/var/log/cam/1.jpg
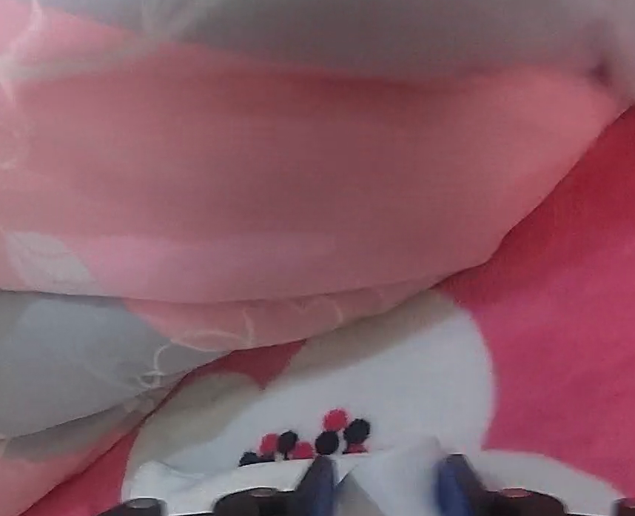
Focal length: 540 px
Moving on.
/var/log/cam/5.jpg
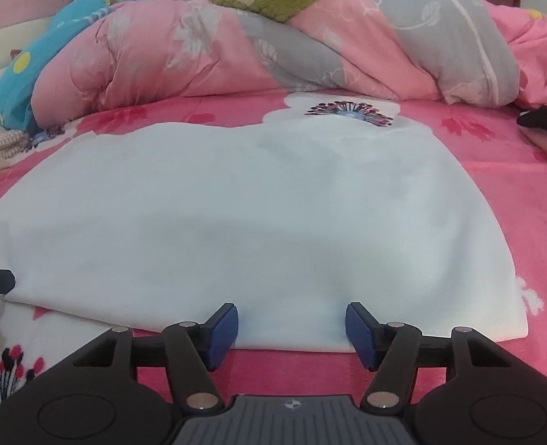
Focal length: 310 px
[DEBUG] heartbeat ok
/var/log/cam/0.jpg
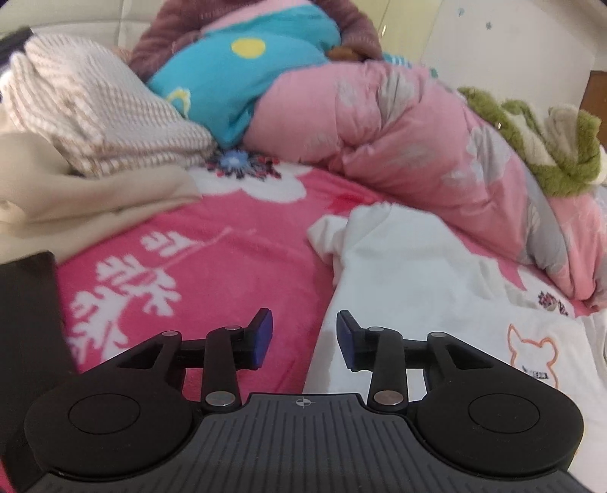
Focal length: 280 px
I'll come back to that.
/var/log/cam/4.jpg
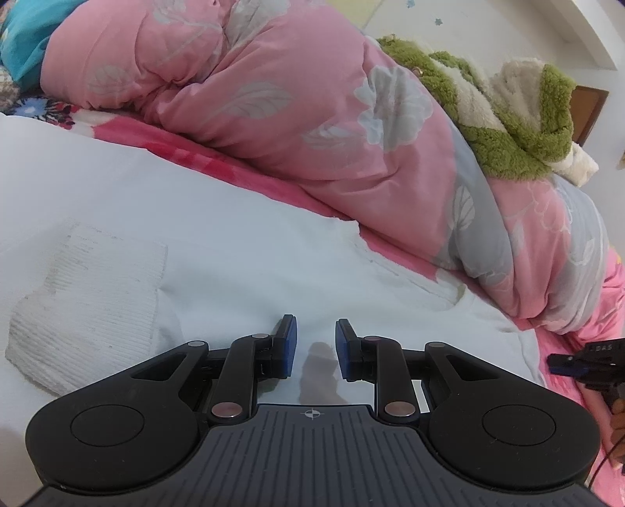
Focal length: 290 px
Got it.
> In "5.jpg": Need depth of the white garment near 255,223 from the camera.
The camera is 19.8 cm from the white garment near 255,223.
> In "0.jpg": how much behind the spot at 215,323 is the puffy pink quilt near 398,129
My estimate is 20.9 cm.
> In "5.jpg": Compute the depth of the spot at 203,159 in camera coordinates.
Looks like 29.5 cm.
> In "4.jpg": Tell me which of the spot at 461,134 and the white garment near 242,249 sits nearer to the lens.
The white garment near 242,249 is in front.
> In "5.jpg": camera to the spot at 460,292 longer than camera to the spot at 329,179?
No
